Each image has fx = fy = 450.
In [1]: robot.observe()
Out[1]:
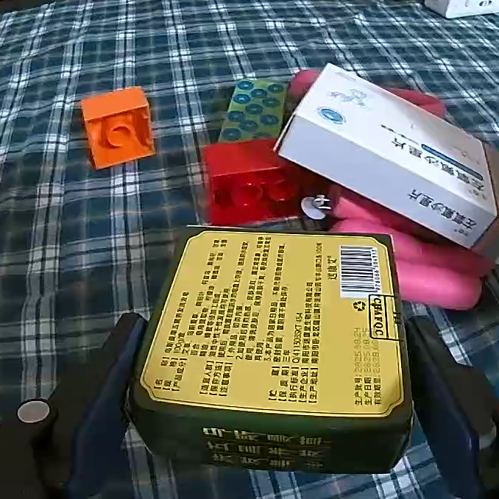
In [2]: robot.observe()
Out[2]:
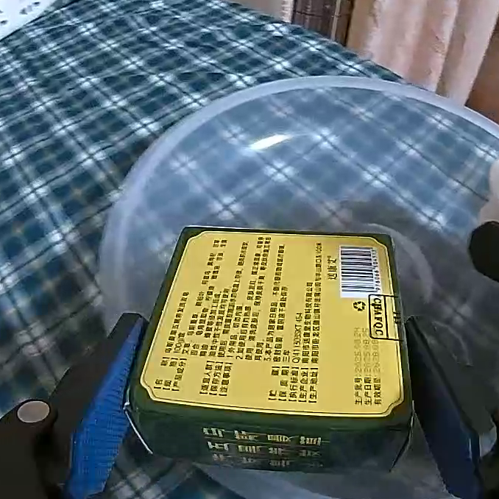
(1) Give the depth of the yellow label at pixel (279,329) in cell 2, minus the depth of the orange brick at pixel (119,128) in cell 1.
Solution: -10.2 centimeters.
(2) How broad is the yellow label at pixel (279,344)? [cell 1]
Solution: 5.9 centimeters.
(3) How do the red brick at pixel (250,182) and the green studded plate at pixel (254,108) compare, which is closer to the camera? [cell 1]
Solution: The red brick.
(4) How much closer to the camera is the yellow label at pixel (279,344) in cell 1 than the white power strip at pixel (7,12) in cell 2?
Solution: 23.8 centimeters.
